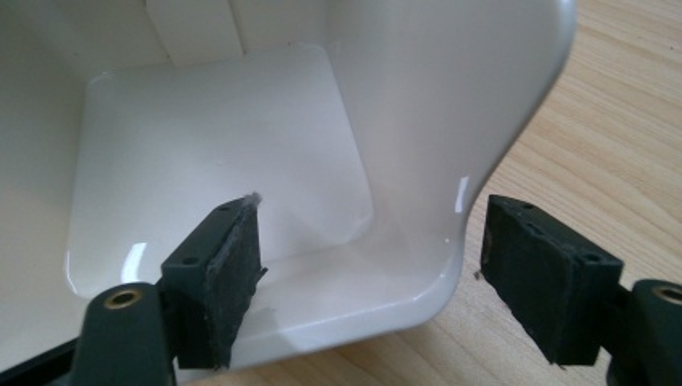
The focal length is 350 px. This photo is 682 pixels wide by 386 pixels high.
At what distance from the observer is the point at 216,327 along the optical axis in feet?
0.218

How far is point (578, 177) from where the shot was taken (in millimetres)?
163

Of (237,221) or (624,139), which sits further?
(624,139)

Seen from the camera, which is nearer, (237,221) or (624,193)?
(237,221)

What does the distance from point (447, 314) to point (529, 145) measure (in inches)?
3.79

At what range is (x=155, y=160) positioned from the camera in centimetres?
17.0

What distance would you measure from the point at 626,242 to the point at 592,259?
11.0 centimetres

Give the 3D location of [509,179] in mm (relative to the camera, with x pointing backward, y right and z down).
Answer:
(-163, 79, -6)

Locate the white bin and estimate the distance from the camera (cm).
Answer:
[225,153], 17.2 cm

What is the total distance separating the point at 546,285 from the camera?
0.071 meters

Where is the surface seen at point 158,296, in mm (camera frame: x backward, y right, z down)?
(-62, -32, 18)

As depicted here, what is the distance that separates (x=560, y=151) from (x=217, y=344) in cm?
17.5

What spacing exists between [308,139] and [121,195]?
91 millimetres

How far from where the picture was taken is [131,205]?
158 mm

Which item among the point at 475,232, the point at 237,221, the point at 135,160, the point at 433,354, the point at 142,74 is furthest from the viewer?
the point at 142,74

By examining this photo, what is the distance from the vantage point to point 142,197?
16.1cm

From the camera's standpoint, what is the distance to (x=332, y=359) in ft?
0.412

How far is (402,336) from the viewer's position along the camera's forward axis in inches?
5.08
